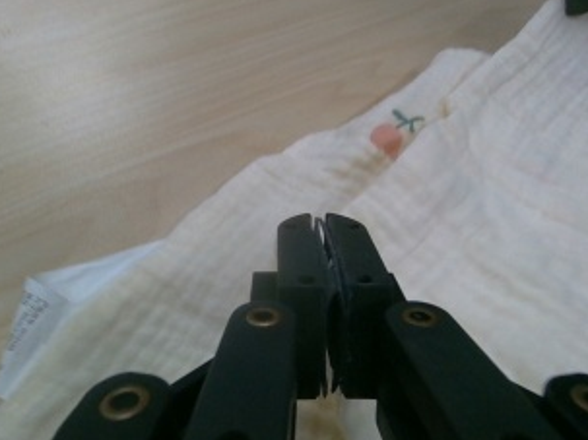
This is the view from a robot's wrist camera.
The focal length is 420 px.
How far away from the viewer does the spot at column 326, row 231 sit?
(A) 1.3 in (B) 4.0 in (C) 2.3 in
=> B
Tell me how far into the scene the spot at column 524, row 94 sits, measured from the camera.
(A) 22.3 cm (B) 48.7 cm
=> A
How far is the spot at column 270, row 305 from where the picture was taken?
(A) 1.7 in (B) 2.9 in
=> B
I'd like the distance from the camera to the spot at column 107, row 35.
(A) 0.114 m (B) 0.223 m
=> B
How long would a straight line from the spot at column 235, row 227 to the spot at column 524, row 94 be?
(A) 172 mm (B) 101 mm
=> A
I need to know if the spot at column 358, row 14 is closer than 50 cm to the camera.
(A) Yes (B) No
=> A
